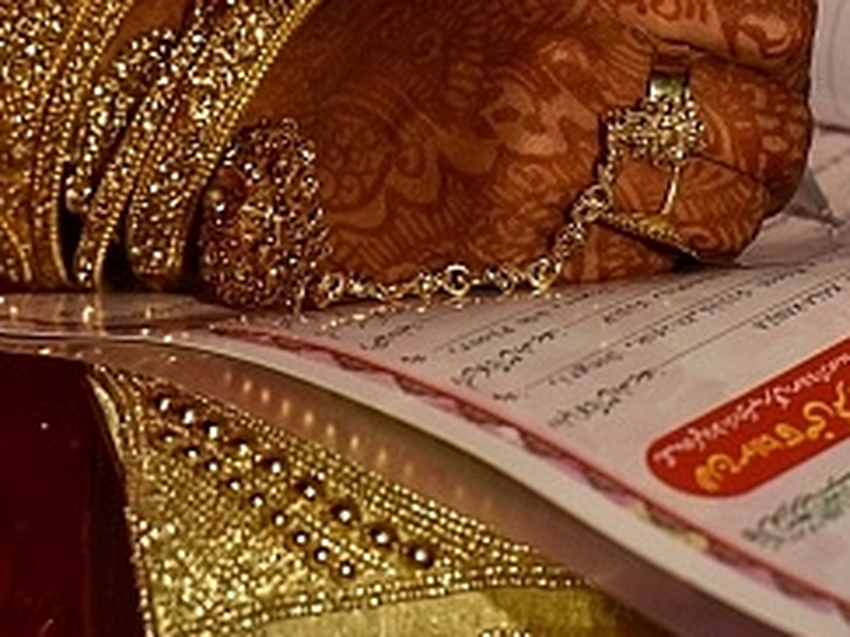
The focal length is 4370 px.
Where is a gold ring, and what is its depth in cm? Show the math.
Location: (655, 145)
Edge pixels: (648, 243), (662, 68)
Span in pixels = √((662 − 648)² + (243 − 68)²) = 176 px
True span ≈ 3.2 cm
Distance = focal length × true span ÷ span in pixels = 4370 × 3.2 ÷ 176 = 79.5 cm
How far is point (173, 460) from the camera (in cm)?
74.7
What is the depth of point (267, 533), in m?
0.743
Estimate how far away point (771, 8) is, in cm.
81.4
